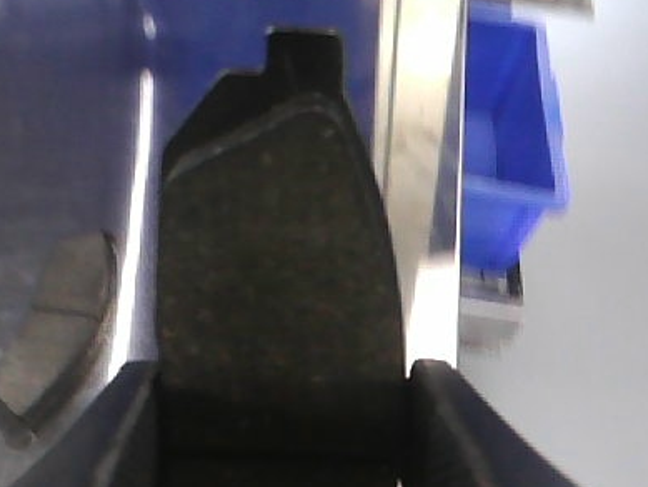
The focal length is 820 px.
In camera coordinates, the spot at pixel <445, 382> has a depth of 10.9 cm.
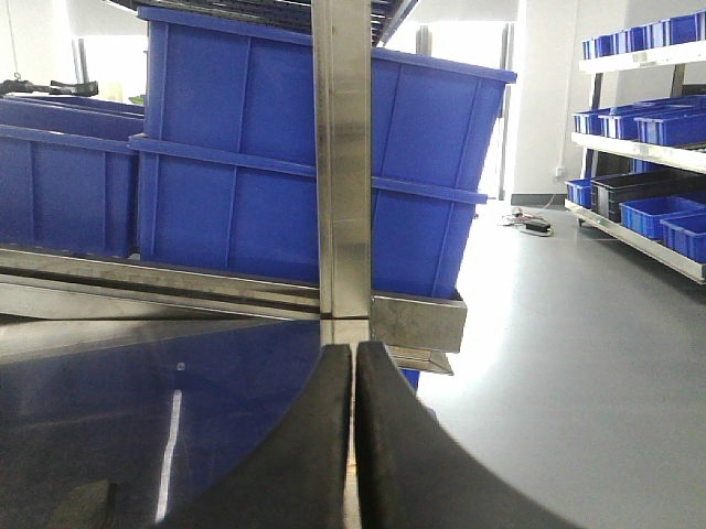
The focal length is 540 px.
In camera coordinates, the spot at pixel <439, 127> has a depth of 72.7 cm.
